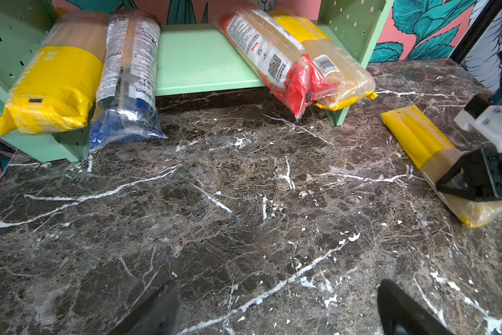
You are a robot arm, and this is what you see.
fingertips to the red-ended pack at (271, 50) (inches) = 11
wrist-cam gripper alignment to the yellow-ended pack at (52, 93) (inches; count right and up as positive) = [-9, 2]
